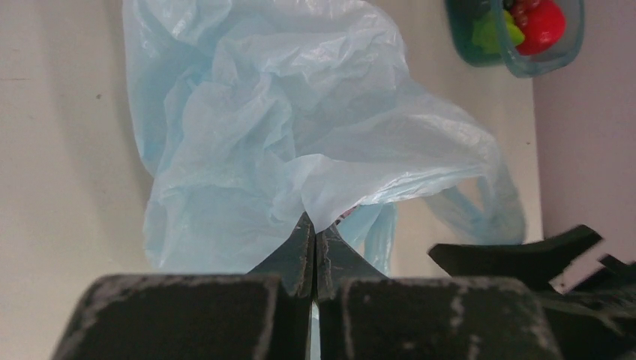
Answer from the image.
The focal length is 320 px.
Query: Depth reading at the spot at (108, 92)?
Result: 24.3 centimetres
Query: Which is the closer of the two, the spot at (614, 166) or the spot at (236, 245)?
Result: The spot at (236, 245)
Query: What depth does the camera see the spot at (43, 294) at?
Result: 22.5 centimetres
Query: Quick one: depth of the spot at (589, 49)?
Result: 56.1 centimetres
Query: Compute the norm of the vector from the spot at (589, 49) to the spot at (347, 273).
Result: 71.4 centimetres
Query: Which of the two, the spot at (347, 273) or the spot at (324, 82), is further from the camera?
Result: The spot at (324, 82)
